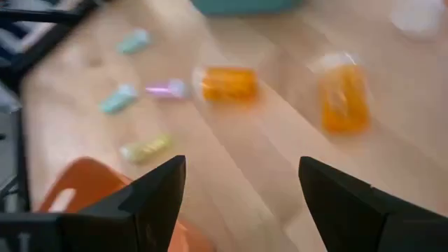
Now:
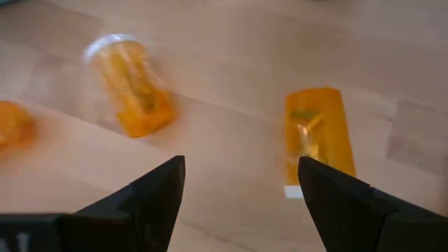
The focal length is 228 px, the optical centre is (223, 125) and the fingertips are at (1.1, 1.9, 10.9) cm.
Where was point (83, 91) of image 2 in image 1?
[294, 82]
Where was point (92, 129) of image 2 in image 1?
[291, 111]
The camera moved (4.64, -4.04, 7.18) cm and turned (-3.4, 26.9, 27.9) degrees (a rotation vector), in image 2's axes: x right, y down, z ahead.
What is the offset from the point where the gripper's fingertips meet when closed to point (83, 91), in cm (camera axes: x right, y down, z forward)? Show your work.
Match in image 1: (294, 82)
Lens distortion: small
Corrected for the turn = (294, 82) rotated by (3.4, -26.9, -27.9) degrees = (157, 66)
Shift in x = 157 - 83 = 74 px
Pixels from centre = 157 - 223 = -66 px
Depth = (focal length * move right - pixels from centre * move ahead) / shift = (228 * 4.64 - (-66) * 7.18) / 74 = (1057.92 - (-473.88)) / 74 = 1531.8 / 74 = 20.7 cm
Right of the camera = (x - centre x) * depth / focal length = (83 - 223) * 20.7 / 228 = -12.7 cm
Down from the camera = (y - centre y) * depth / focal length = (91 - 125) * 20.7 / 228 = -3.1 cm
Offset = (right, down, depth) - fingertips = (-12.7, -3.1, 20.7) - (1.1, 1.9, 10.9) = (-13.8, -5.0, 9.8) cm
Between the fingers? no
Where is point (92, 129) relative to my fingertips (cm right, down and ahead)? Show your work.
Match in image 1: (291, 111)
Lens distortion: small
Corrected for the turn = (291, 111) rotated by (3.4, -26.9, -27.9) degrees = (168, 94)
Shift in x = 168 - 92 = 76 px
Pixels from centre = 168 - 223 = -55 px
Depth = (focal length * move right - pixels from centre * move ahead) / shift = (228 * 4.64 - (-55) * 7.18) / 76 = (1057.92 - (-394.9)) / 76 = 1452.82 / 76 = 19.1 cm
Right of the camera = (x - centre x) * depth / focal length = (92 - 223) * 19.1 / 228 = -11.0 cm
Down from the camera = (y - centre y) * depth / focal length = (129 - 125) * 19.1 / 228 = 0.3 cm
Offset = (right, down, depth) - fingertips = (-11.0, 0.3, 19.1) - (1.1, 1.9, 10.9) = (-12.1, -1.6, 8.2) cm
Between the fingers? no
